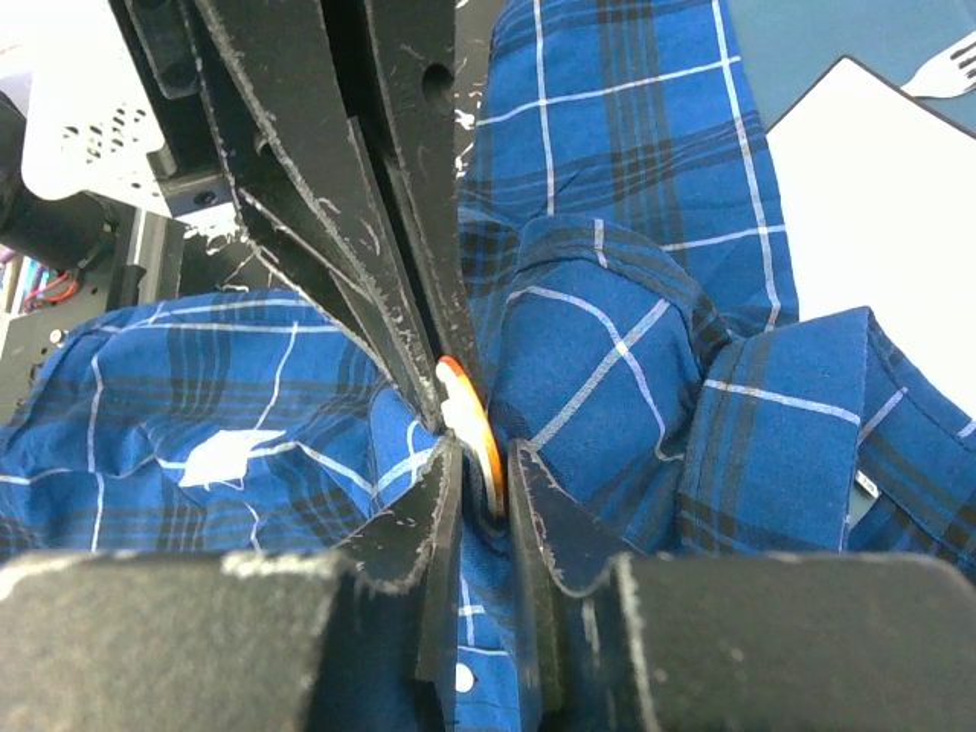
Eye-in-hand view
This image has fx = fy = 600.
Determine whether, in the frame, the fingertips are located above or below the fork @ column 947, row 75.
The fingertips appear below the fork @ column 947, row 75 in the frame.
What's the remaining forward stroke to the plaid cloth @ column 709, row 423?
About 0.037 metres along the axis.
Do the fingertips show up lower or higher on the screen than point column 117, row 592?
The fingertips are higher in the photo.
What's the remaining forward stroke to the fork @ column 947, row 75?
About 0.223 metres along the axis.
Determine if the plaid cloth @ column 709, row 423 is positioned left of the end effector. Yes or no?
no
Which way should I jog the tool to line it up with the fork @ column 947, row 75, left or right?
From what I can see, right.
